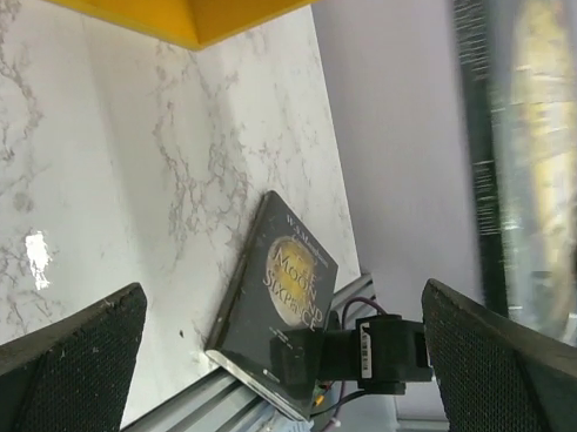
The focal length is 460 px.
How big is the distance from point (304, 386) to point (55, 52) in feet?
1.28

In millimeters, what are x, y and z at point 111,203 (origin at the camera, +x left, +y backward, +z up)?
(136, -352, 9)

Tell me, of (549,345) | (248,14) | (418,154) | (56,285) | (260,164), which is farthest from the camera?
(418,154)

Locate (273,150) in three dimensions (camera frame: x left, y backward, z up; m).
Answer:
(0.020, -0.600, 0.084)

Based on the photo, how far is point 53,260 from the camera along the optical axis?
11.85 inches

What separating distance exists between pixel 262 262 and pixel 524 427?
1.368 feet

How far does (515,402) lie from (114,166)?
1.105ft

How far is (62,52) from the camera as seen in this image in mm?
337

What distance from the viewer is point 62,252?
30.8 centimetres

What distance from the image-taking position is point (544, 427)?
7.7 centimetres

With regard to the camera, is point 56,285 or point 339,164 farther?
point 339,164

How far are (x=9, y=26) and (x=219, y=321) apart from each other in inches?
11.17

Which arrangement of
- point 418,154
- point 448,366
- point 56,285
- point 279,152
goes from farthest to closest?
point 418,154 → point 279,152 → point 56,285 → point 448,366

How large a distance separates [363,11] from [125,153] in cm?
59.1

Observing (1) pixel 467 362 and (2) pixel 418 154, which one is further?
(2) pixel 418 154

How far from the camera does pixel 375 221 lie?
0.84 m

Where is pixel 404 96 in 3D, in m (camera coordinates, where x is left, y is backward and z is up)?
(-0.198, -0.792, 0.202)

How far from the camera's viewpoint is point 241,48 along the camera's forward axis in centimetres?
57.2

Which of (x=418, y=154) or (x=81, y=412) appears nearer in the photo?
(x=81, y=412)

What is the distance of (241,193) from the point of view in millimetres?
516

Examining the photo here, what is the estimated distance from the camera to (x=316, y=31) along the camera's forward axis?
0.84 metres

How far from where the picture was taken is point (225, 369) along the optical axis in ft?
1.45

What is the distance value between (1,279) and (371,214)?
0.65m
